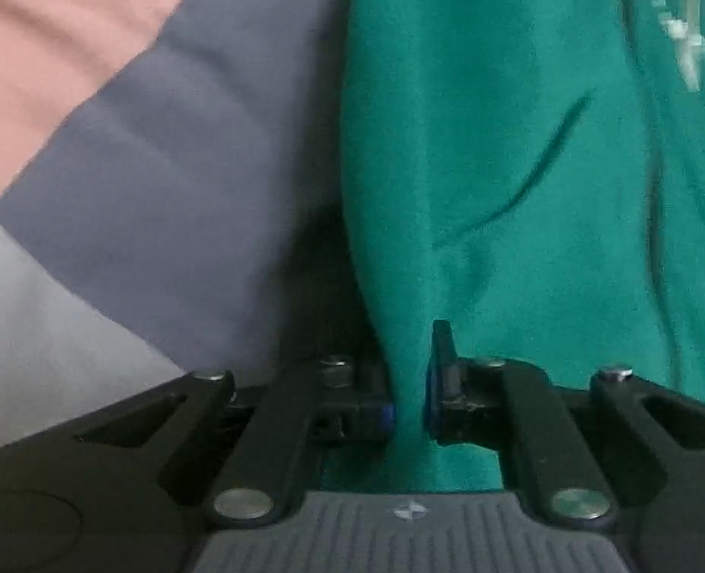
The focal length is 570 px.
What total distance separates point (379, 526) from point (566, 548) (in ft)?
0.07

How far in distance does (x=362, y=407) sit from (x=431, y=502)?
0.04 metres

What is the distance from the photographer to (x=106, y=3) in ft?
0.51

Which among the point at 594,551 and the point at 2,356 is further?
the point at 2,356

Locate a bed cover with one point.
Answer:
(56, 90)

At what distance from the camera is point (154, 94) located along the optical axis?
165 mm

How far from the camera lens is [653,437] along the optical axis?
7.4cm

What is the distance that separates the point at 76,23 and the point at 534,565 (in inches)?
7.05

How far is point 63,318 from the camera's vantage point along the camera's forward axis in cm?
14.1

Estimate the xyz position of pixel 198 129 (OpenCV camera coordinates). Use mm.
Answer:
(-50, -48, 172)

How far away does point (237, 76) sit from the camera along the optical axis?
18.3 cm

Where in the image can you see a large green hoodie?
(491, 90)

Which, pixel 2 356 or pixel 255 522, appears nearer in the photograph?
pixel 255 522

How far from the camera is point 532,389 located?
0.10 meters

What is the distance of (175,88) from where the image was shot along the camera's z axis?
0.17 m

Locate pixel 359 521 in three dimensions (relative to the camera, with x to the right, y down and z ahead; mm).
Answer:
(0, 27, 63)

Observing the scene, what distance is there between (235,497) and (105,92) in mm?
134

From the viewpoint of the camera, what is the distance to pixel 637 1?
40.0 centimetres
